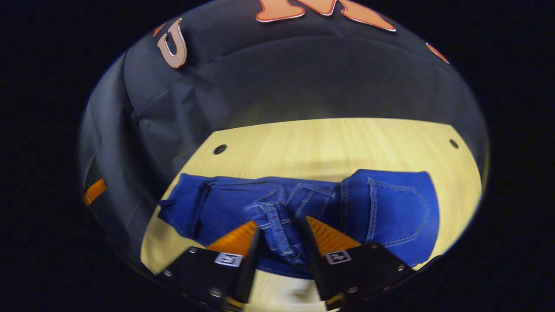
1. what depth is pixel <251, 58> at
Use cm. Digits only.
27
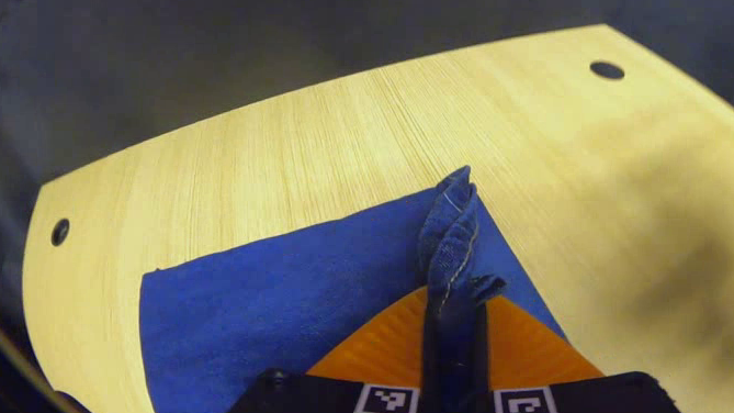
2. what depth is pixel <599, 288> at
Use cm. Digits only.
22
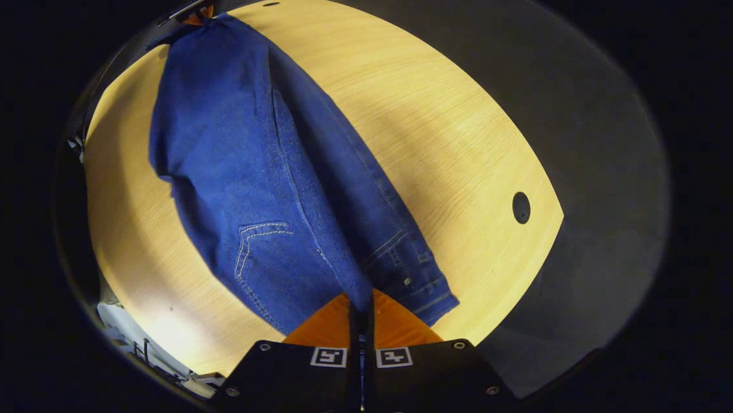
3. what depth is pixel <372, 280> at
Use cm. Digits only.
18
